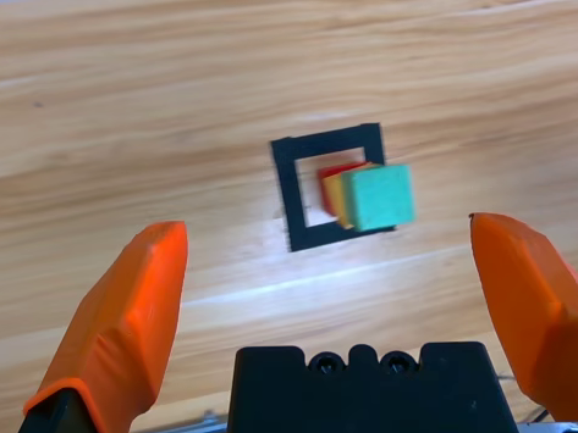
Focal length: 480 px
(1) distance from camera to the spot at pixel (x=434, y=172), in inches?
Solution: Around 17.5 in.
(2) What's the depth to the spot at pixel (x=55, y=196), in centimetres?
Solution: Around 41.8 cm.
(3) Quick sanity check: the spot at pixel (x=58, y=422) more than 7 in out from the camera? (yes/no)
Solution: No.
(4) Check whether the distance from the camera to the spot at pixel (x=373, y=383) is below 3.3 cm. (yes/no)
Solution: No.
